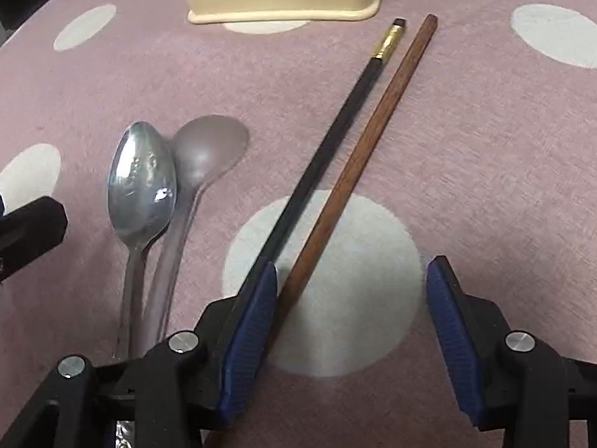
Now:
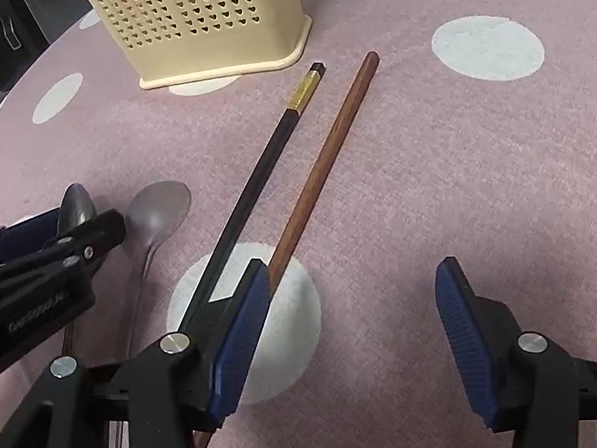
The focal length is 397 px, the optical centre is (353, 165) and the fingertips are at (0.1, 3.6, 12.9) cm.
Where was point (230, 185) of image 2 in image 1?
[307, 127]
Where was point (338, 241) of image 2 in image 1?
[436, 196]
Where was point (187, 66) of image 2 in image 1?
[251, 3]
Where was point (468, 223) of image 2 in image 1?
[565, 193]
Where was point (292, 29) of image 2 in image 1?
out of view
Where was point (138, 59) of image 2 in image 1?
out of view
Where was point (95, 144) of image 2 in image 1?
[131, 74]
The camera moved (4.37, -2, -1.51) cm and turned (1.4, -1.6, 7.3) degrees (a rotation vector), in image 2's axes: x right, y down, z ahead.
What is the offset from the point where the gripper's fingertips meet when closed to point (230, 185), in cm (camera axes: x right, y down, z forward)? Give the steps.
Match in image 1: (307, 127)
Lens distortion: small
Without the rotation = (307, 127) rotated by (-1.4, 1.6, -7.3) degrees = (314, 142)
Shift in x = 314 - 230 = 84 px
Pixels from centre = 314 - 353 = -39 px
Depth = (focal length * move right - pixels from centre * move ahead) / shift = (397 * 4.37 - (-39) * (-1.51)) / 84 = (1734.89 - 58.89) / 84 = 1676 / 84 = 20.0 cm
Right of the camera: about -6.4 cm
Down from the camera: about 1.0 cm
From the fingertips = (right, down, depth) - fingertips = (-6.4, 1.0, 20.0) - (0.1, 3.6, 12.9) = (-6.5, -2.6, 7.1) cm
Would closing now pinch that exact spot? no
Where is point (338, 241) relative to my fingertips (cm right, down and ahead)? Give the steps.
Match in image 1: (436, 196)
Lens distortion: small
Without the rotation = (436, 196) rotated by (-1.4, 1.6, -7.3) degrees = (452, 194)
Shift in x = 452 - 338 = 114 px
Pixels from centre = 452 - 353 = 99 px
Depth = (focal length * move right - pixels from centre * move ahead) / shift = (397 * 4.37 - 99 * (-1.51)) / 114 = (1734.89 - (-149.49)) / 114 = 1884.38 / 114 = 16.5 cm
Right of the camera = (x - centre x) * depth / focal length = (338 - 353) * 16.5 / 397 = -0.6 cm
Down from the camera = (y - centre y) * depth / focal length = (241 - 165) * 16.5 / 397 = 3.2 cm
From the fingertips = (right, down, depth) - fingertips = (-0.6, 3.2, 16.5) - (0.1, 3.6, 12.9) = (-0.7, -0.4, 3.6) cm
Would closing now pinch that exact spot? no
